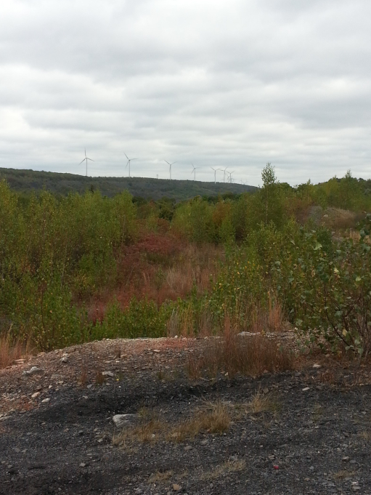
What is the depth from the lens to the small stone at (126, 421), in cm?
485.9
